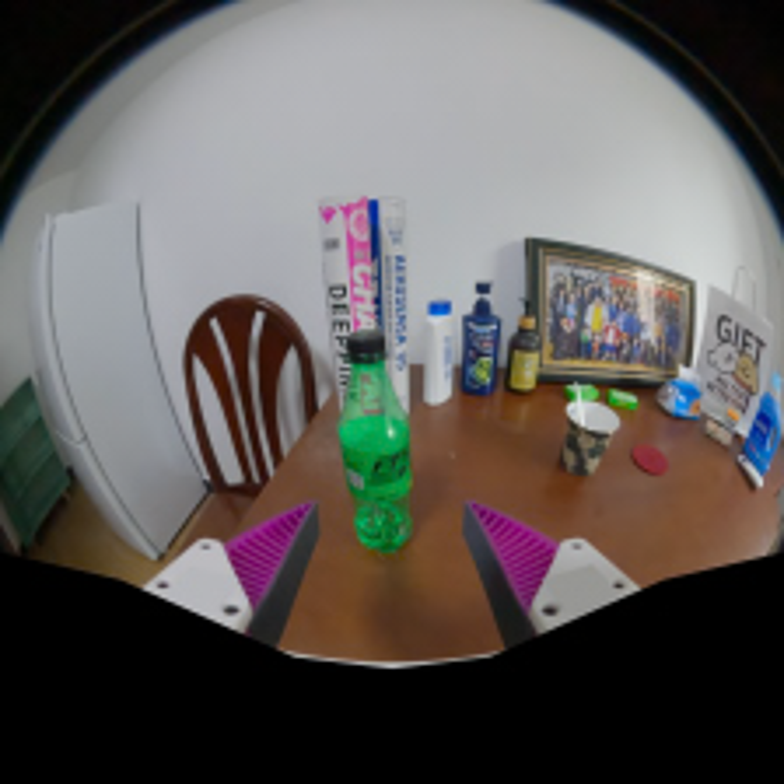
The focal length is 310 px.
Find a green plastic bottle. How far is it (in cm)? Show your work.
Location: (372, 435)
Opposite edges: (342, 443), (408, 439)
Size in the image = √((408 - 342)² + (443 - 439)²) = 66 px
True size ≈ 5.6 cm
Depth = focal length · true size / size in the image = 310 · 5.6 / 66 = 26.3 cm
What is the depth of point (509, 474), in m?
0.430
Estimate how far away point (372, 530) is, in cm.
30.4
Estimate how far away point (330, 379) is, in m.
0.897
